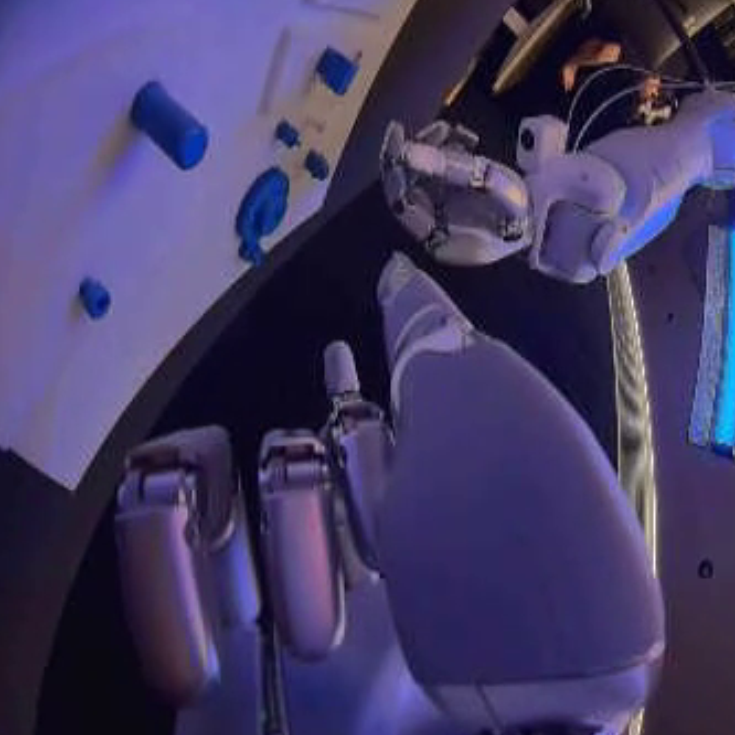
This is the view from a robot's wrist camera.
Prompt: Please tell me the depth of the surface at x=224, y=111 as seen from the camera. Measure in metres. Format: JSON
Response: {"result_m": 0.150}

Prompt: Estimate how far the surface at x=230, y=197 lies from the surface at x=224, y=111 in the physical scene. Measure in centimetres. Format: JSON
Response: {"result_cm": 7.3}

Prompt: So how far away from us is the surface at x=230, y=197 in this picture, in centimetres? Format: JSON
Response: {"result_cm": 21.9}

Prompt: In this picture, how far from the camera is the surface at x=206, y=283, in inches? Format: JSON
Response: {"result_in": 10.3}

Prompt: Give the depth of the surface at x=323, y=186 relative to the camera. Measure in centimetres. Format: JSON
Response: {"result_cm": 38.4}

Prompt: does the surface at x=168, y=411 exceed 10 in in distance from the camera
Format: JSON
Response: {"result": true}

